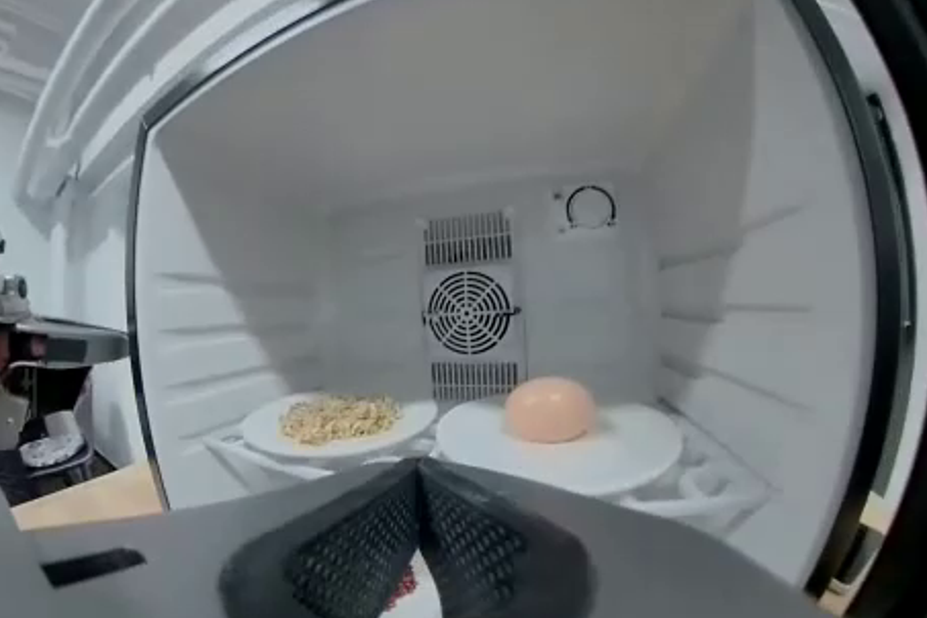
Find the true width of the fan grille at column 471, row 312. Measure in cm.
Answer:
Approximately 8.1 cm.
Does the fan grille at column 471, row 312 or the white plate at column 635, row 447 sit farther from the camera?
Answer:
The fan grille.
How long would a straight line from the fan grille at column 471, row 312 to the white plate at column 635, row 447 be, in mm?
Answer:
Approximately 183 mm.
